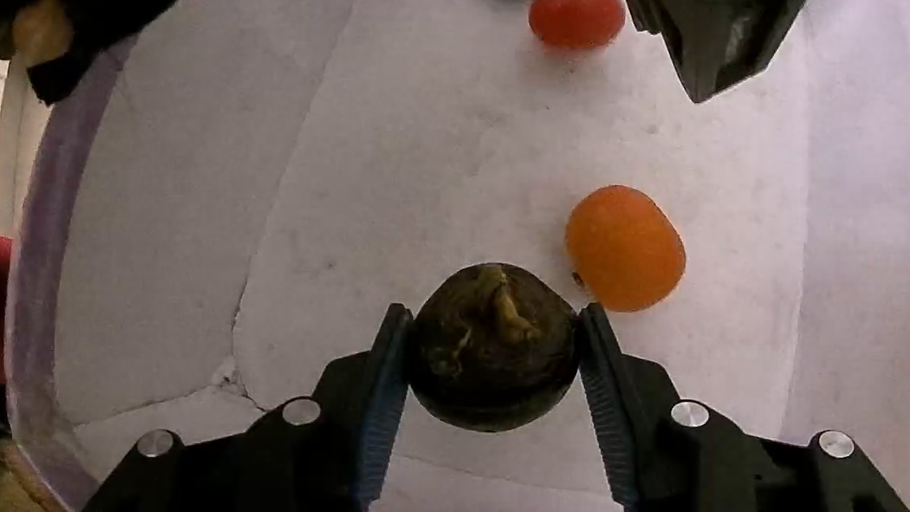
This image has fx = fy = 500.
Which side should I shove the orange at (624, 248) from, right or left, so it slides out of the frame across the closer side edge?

Left.

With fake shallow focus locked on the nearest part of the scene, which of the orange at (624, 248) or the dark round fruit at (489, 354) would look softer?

The orange.

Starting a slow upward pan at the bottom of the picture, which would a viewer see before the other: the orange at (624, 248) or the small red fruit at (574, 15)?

The orange.

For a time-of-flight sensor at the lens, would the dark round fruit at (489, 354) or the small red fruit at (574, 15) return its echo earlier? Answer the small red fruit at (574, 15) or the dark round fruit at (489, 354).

The dark round fruit.

